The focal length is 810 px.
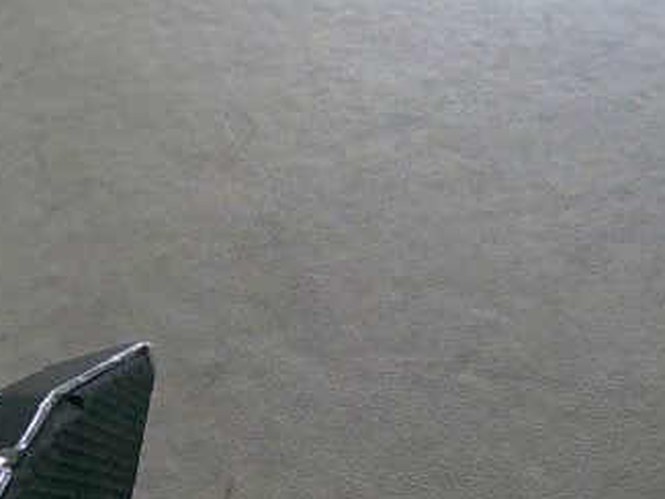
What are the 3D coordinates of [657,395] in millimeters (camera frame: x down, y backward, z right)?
(20, -108, 44)

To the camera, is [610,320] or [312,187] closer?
[610,320]

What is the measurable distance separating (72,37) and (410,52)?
7.9 centimetres

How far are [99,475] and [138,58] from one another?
117 millimetres

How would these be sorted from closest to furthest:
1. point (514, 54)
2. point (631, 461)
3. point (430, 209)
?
point (631, 461) < point (430, 209) < point (514, 54)

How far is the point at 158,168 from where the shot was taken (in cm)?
15.4

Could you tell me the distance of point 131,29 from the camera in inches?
7.50

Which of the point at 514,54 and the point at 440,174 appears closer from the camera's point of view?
the point at 440,174

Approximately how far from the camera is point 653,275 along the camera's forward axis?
12.2cm

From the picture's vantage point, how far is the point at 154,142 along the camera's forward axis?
6.28 inches

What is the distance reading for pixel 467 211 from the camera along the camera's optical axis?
137 mm

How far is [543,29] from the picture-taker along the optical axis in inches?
6.74

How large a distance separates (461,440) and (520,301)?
0.026 m

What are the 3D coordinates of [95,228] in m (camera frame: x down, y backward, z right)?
(-0.004, -0.144, -0.041)

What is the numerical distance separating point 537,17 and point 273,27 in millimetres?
58

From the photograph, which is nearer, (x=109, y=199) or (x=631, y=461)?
(x=631, y=461)

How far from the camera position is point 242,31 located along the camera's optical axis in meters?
0.184

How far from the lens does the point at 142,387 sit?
10.5cm

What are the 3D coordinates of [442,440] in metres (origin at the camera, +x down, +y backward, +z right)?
(0.026, -0.107, 0.015)

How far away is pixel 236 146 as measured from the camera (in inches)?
6.13

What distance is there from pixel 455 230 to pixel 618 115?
4.2 centimetres

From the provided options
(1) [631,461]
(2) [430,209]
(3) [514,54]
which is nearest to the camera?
(1) [631,461]

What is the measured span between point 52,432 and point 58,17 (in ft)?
0.488
